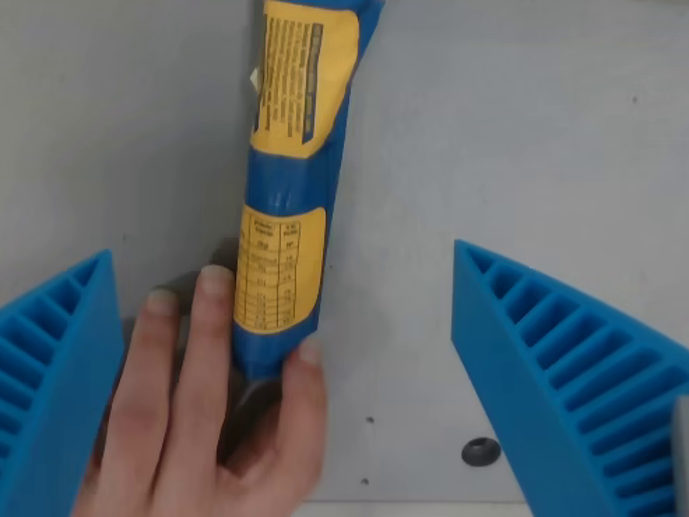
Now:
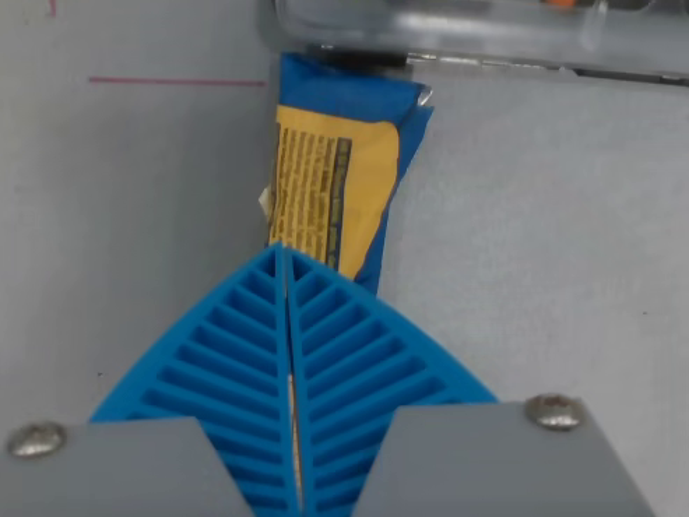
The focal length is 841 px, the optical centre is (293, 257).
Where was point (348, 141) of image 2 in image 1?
[320, 26]
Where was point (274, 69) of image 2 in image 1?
out of view
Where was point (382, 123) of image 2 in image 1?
[346, 11]
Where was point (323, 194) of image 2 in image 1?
[301, 69]
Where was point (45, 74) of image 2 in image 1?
out of view
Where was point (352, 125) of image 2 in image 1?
[323, 12]
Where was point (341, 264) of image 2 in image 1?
[316, 126]
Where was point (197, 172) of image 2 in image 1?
[202, 61]
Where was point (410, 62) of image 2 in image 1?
out of view
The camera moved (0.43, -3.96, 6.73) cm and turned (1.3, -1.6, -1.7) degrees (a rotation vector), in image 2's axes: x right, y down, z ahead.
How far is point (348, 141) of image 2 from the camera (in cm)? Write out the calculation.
Match in image 1: (320, 26)
Lens distortion: small
With the camera's turn undone = (320, 26) rotated by (-1.3, 1.6, 1.7) degrees = (350, 47)
Disparity in y = 47 - 141 = -94 px
Pixels from centre = 47 - 257 = -210 px
Depth = (focal length × move down - pixels from centre × move ahead) / disparity = (841 × (-3.96) - (-210) × 6.73) / (-94) = (-3330.36 - (-1413.3)) / (-94) = -1917.06 / (-94) = 20.4 cm
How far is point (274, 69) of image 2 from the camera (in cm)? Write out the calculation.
Match in image 1: out of view, so can't triangulate
Estimated depth ≈ 21.8 cm
